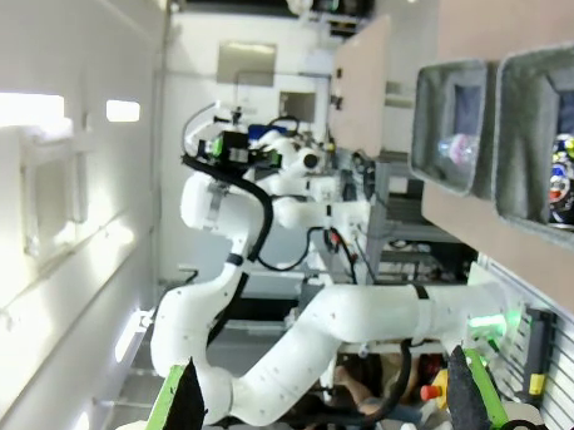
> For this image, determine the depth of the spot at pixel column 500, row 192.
22.5 in
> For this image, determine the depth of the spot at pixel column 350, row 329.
32.4 in
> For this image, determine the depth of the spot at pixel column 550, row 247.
22.0 in
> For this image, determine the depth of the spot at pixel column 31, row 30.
94.6 in
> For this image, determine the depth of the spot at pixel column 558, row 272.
21.1 in
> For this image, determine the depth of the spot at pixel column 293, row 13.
209.9 in
